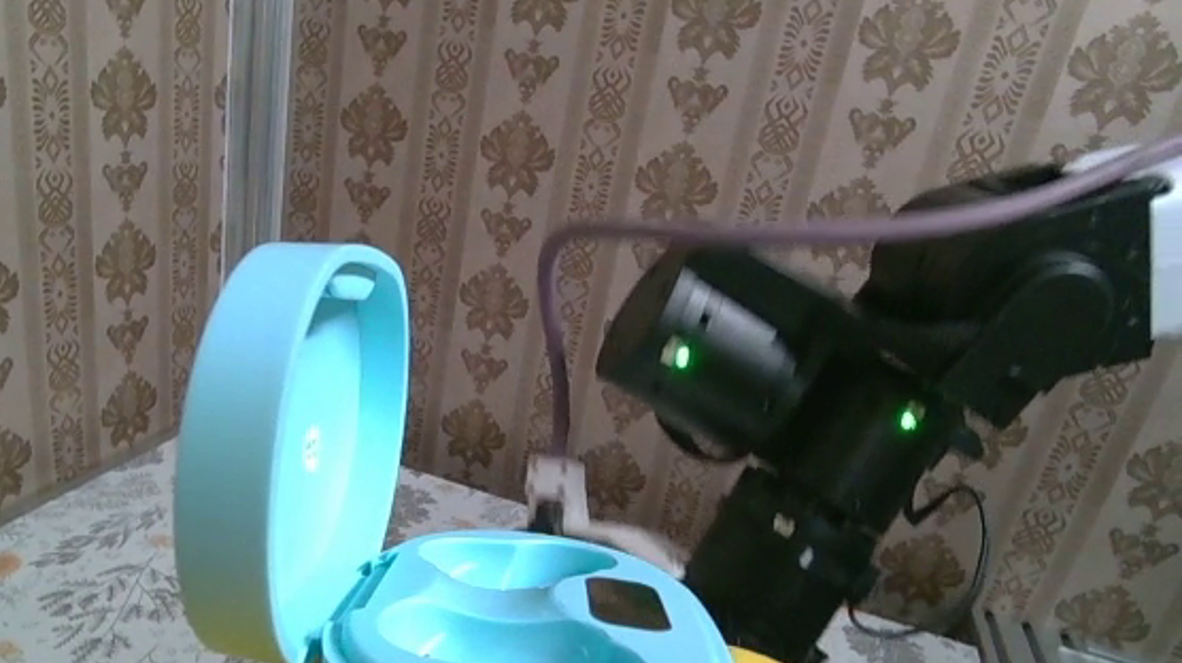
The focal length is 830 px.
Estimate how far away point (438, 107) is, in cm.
73.0
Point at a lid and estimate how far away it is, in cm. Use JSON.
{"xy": [300, 515], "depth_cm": 9.2}
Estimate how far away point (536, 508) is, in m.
0.341
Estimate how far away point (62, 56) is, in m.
0.587
